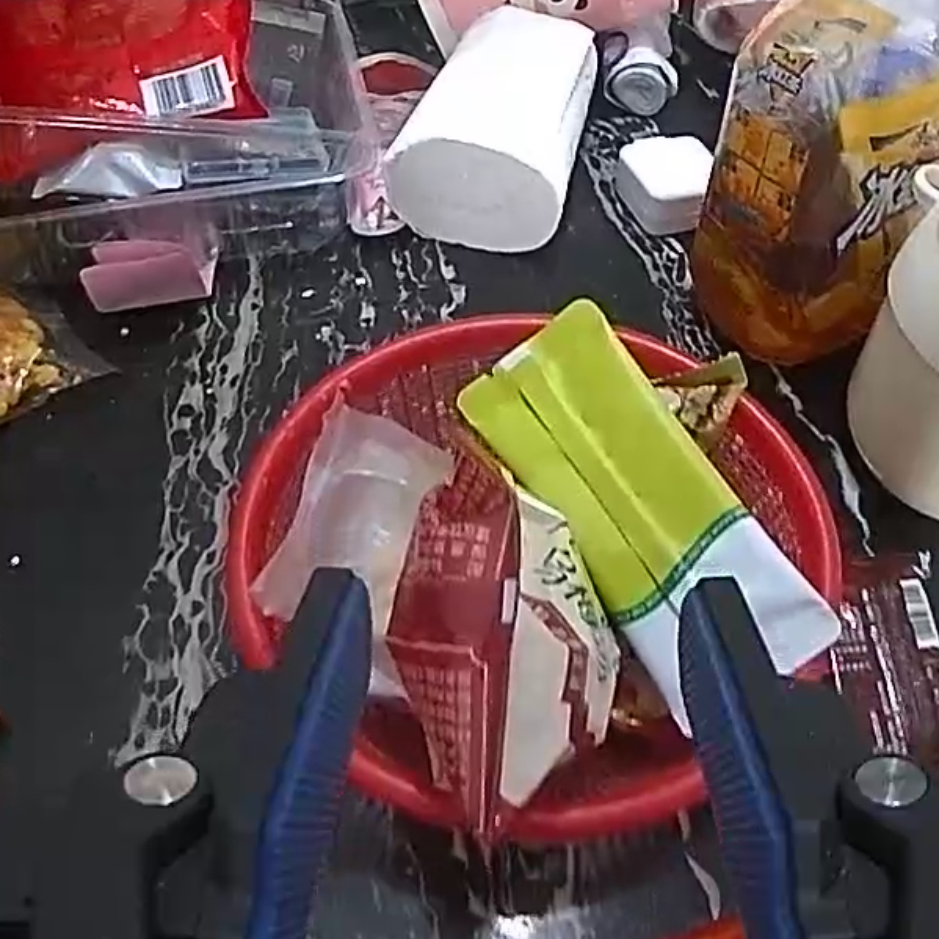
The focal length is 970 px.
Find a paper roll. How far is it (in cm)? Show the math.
Location: (480, 163)
Edge pixels: (415, 108), (575, 148)
Size in the image = sqrt((575 - 415)^2 + (148 - 108)^2) = 165 px
Real size ≈ 7.4 cm
Distance from the camera = focal length * real size / size in the image = 970 * 7.4 / 165 = 43.5 cm
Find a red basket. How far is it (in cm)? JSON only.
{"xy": [627, 800], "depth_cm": 21.8}
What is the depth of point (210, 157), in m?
0.408
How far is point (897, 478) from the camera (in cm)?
34.3
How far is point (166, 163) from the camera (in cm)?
40.5
